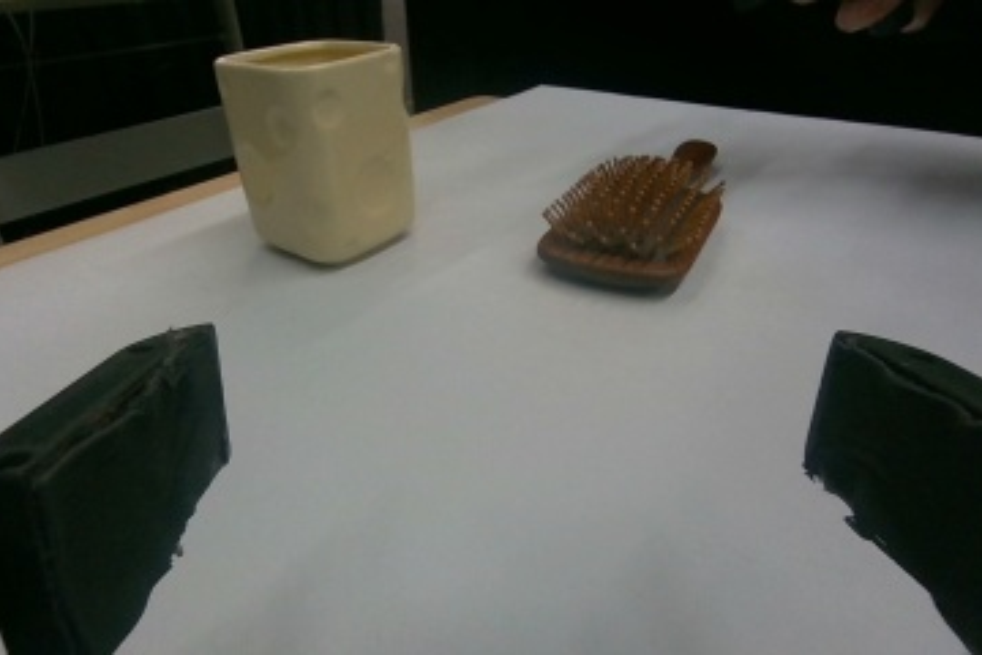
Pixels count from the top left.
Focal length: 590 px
**Which vertical edge of the frame is the closest one to the cup, right or left?**
left

**If the column index for the hairbrush were accidentally copied from the cup, would it be too small or too large, with columns numbered left to right?**
too small

**In standard image coordinates, where y grows downward, which of the cup or the hairbrush has the larger y value?**
the hairbrush

**Discarding the one that sits higher in the picture, which of the cup or the hairbrush is kept?**
the hairbrush

